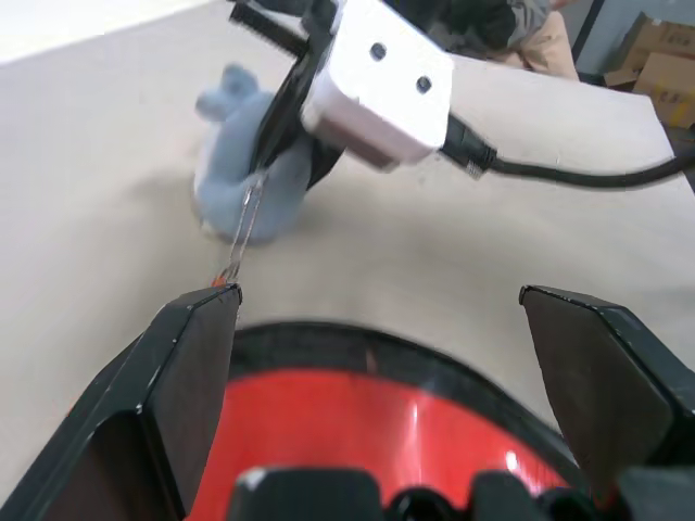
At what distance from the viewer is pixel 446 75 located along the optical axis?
15.8 centimetres

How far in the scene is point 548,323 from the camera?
0.304 feet

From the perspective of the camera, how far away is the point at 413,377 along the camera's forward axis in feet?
0.610

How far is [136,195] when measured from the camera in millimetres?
276

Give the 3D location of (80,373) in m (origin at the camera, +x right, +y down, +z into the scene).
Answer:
(-0.116, 0.049, 0.184)

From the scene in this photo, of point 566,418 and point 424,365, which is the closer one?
point 566,418

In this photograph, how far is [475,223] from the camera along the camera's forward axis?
30.5 centimetres

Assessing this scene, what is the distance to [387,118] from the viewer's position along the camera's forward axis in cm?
14.0

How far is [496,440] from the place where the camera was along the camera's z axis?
0.559ft

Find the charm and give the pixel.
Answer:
(226, 276)

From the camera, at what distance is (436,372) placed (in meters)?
0.188

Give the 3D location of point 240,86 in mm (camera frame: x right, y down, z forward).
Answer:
(-58, -95, 230)

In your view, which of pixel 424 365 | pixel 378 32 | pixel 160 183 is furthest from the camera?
pixel 160 183

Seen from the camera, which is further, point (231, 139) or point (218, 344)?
point (231, 139)

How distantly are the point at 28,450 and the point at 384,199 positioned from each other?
0.242 meters

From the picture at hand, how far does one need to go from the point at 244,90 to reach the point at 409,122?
0.406 ft

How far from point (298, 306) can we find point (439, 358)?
0.256 ft

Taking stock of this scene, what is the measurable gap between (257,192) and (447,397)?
5.32 inches
